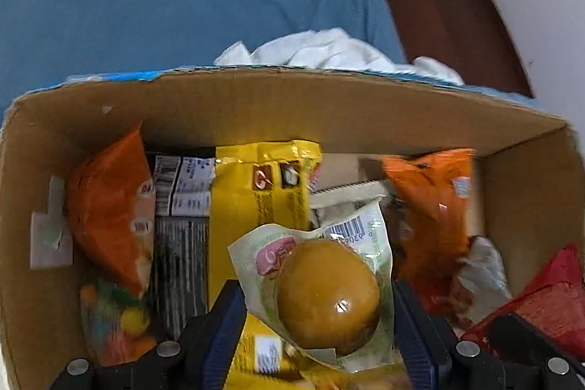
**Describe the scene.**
An open cardboard box holds colourful packets, including yellow, orange and red ones. Black gripper fingers reach in from the bottom around a clear-fronted packet with a round brown item inside. Blue fabric and something white and crumpled lie beyond the box.

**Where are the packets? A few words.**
Inside an open box

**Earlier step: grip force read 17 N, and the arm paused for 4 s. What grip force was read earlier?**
The grip force read earlier was 17 N.

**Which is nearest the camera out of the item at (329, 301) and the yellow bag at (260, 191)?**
the item at (329, 301)

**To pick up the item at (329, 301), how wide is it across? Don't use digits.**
four centimetres

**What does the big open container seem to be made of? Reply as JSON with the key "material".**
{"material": "cardboard"}

